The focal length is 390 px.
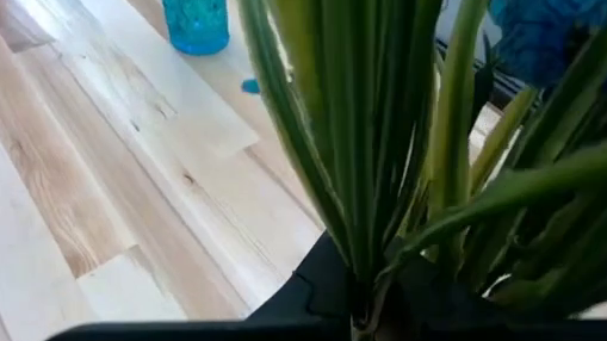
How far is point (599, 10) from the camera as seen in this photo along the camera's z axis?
74 mm

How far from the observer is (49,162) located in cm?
31.8

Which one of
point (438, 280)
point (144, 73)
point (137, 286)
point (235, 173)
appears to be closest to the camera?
point (438, 280)

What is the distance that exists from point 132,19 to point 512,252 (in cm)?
46.5

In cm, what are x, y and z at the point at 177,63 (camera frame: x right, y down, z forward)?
(-12.9, -10.9, 40.1)

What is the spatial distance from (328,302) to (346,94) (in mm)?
38

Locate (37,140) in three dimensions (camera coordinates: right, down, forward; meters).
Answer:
(-0.223, -0.025, 0.331)

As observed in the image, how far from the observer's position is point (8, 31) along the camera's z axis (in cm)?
41.0

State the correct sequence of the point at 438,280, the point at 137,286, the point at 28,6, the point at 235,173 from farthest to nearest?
1. the point at 28,6
2. the point at 235,173
3. the point at 137,286
4. the point at 438,280

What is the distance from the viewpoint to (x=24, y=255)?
0.891 feet

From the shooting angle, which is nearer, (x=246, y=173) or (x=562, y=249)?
(x=562, y=249)

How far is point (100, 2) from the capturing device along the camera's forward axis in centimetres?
45.3

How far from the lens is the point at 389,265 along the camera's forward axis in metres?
0.076

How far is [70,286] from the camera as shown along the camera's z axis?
262mm

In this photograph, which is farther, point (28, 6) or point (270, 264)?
point (28, 6)

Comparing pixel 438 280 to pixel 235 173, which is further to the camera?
pixel 235 173

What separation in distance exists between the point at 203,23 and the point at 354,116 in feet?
1.188

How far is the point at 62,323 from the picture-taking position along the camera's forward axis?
247 mm

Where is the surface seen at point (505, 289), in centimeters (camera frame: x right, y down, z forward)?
(4.8, 2.8, 8.8)

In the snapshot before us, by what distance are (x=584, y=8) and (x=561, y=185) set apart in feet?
0.118

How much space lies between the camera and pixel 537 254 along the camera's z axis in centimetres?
8.6

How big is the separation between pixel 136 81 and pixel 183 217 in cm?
16.3
